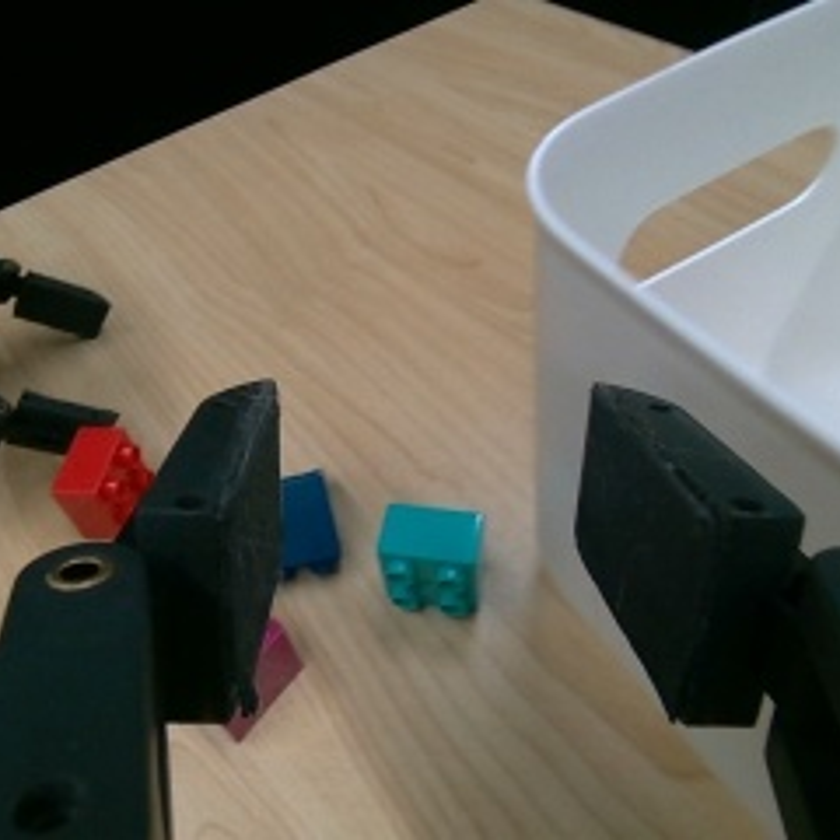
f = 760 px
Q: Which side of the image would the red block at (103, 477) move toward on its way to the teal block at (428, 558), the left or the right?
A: Right.
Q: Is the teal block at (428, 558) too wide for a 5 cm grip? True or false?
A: False.
